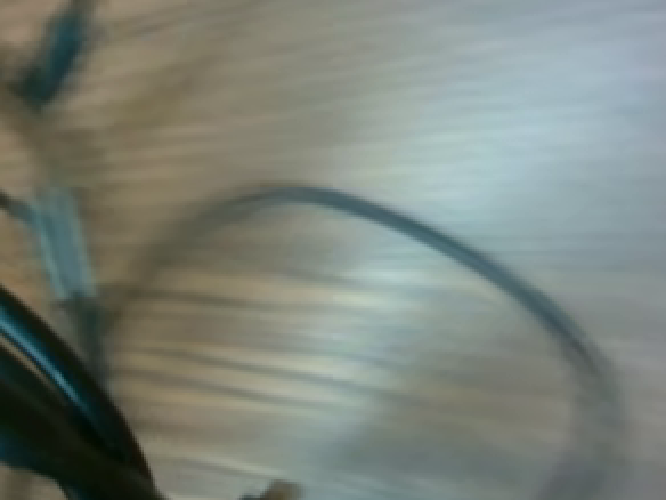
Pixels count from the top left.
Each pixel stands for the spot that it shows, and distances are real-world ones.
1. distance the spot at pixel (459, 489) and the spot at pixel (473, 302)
roughly 61 millimetres
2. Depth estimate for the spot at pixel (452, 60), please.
roughly 252 millimetres
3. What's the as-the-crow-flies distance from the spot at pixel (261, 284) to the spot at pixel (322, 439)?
roughly 58 millimetres
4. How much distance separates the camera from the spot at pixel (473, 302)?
roughly 249 millimetres
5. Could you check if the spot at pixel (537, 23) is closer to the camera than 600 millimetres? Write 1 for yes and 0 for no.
1
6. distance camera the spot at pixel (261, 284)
roughly 262 millimetres
